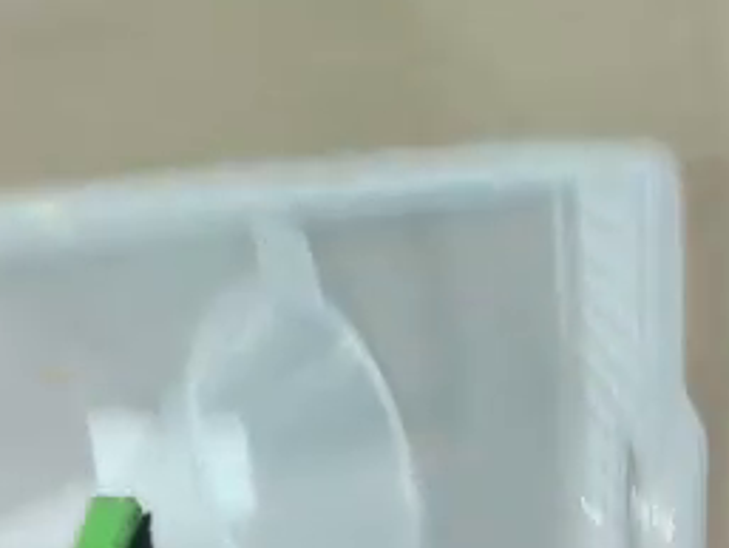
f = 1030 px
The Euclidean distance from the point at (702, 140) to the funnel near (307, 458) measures 15.7 cm.
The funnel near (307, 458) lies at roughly 32.2 cm from the camera.
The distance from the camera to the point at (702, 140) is 29.1 cm.
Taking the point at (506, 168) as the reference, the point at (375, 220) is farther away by 7.5 cm.
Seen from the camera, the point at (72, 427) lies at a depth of 32.1 cm.
